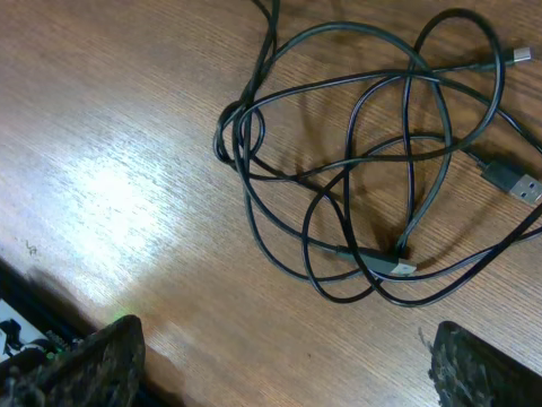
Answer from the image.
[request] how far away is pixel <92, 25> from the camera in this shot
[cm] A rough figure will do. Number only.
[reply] 30
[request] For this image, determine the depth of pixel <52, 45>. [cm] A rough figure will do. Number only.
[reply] 32
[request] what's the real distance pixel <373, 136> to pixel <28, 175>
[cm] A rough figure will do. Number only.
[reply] 33
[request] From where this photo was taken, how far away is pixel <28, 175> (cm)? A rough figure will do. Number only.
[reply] 36
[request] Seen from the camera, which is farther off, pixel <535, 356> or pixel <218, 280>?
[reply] pixel <218, 280>
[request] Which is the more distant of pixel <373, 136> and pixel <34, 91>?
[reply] pixel <34, 91>
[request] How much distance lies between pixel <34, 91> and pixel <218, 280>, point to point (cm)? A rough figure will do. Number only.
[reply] 24
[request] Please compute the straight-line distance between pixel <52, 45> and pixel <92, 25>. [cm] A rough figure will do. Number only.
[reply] 5
